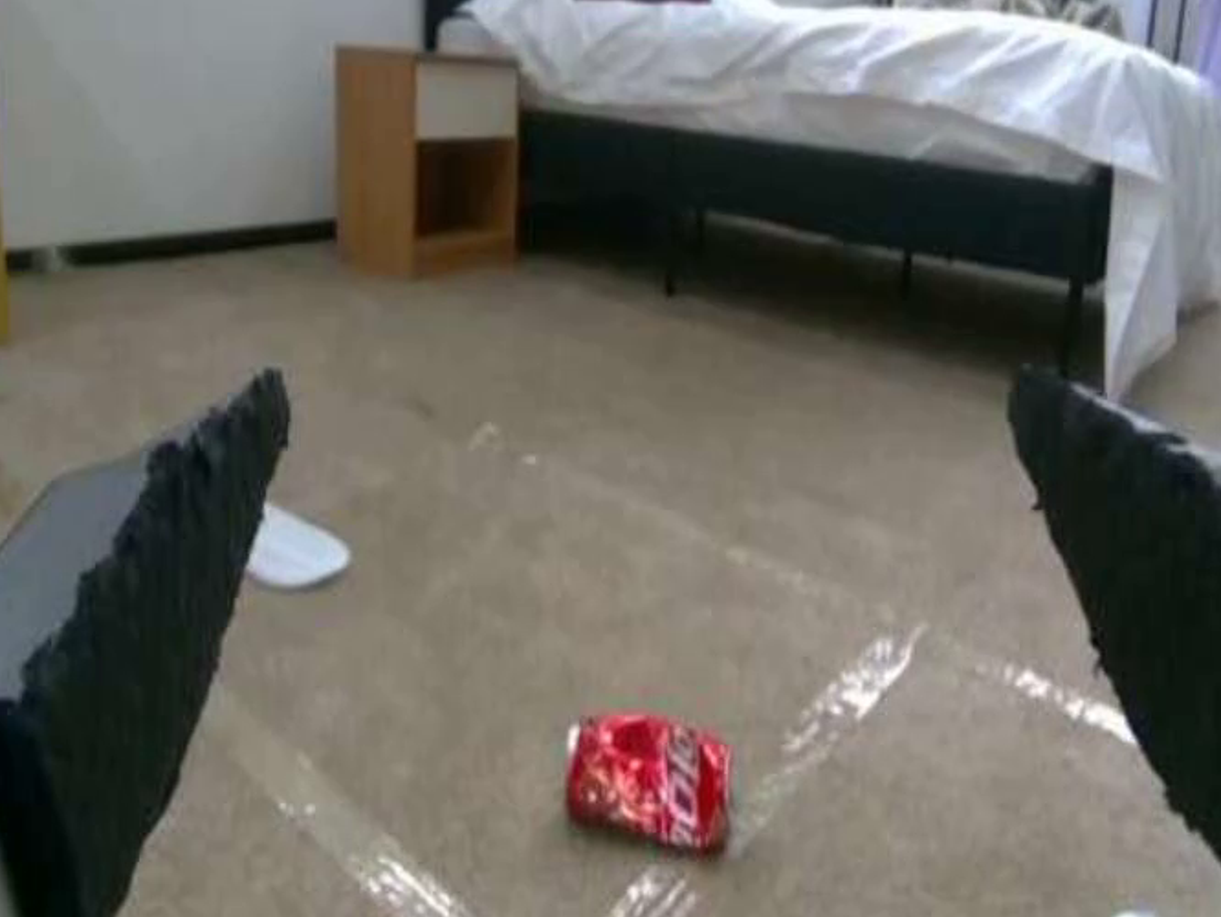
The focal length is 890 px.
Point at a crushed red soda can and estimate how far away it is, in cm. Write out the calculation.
Location: (646, 778)
Edge pixels: (567, 757), (730, 800)
Span in pixels = √((730 − 567)² + (800 − 757)²) = 169 px
Actual span ≈ 13.0 cm
Depth = focal length × actual span / span in pixels = 890 × 13.0 / 169 = 68.5 cm
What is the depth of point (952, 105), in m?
1.844
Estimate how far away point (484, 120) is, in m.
2.432
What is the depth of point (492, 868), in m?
0.667
